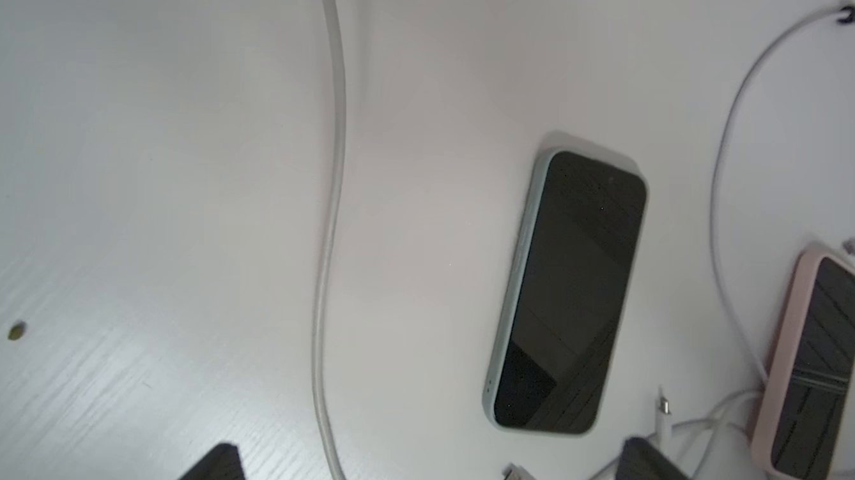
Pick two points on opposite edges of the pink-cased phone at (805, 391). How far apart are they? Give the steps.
True span ≈ 15.4 cm
Edge pixels: (784, 477), (839, 257)
Apparent span = sqrt((839 - 784)^2 + (477 - 257)^2) = 227 px
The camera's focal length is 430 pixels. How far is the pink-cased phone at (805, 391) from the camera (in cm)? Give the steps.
Distance = focal length * true span / apparent span = 430 * 15.4 / 227 = 29.2 cm
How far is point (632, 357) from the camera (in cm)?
27.4
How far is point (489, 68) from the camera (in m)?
0.234
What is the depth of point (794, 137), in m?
0.313
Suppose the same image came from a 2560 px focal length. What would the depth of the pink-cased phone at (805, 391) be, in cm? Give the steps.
Distance = focal length * true span / apparent span = 2560 * 15.4 / 227 = 173.7 cm
